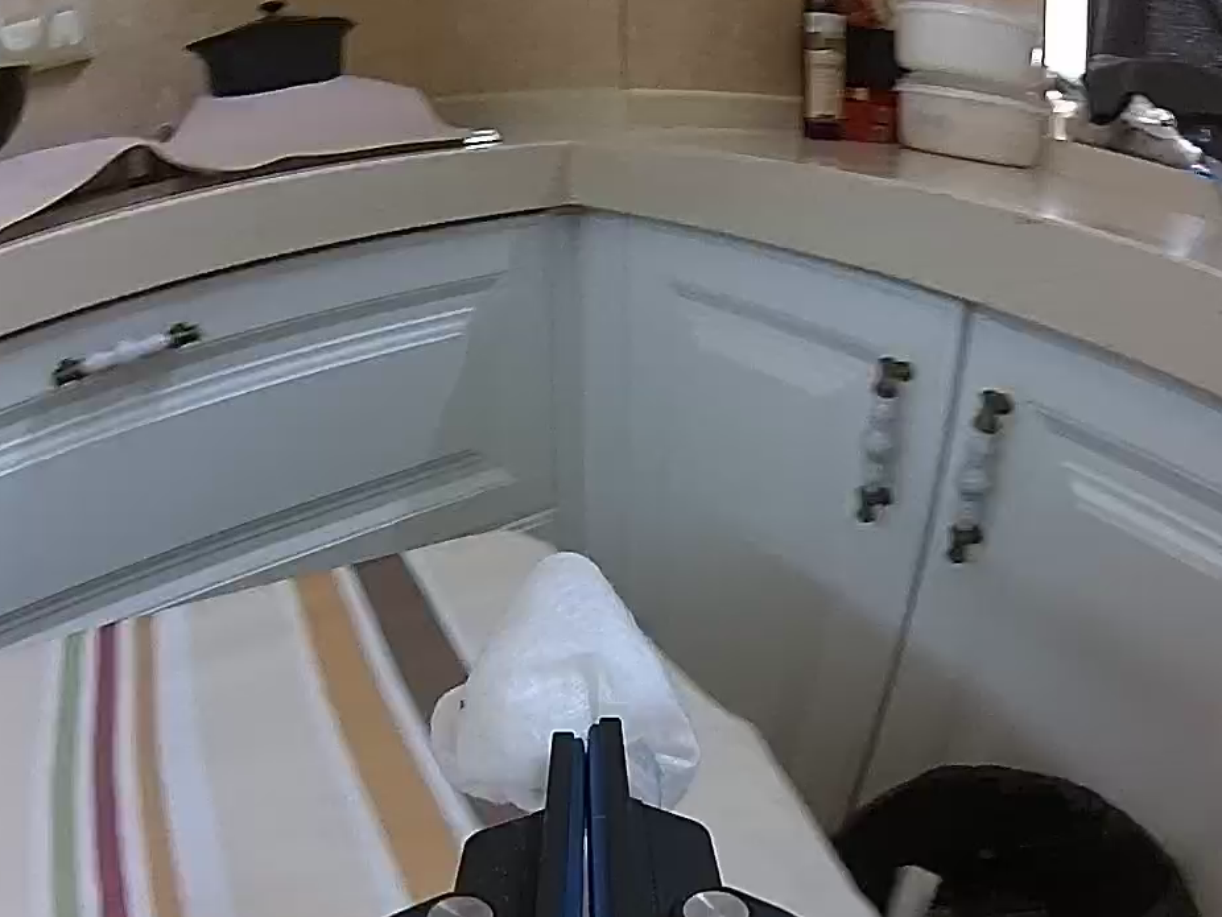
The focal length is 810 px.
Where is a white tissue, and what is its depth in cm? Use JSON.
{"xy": [568, 659], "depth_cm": 13.8}
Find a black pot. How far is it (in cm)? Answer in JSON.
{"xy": [275, 52], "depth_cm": 69.5}
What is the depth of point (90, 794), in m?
0.27
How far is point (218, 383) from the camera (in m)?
0.59
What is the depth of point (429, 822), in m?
0.27
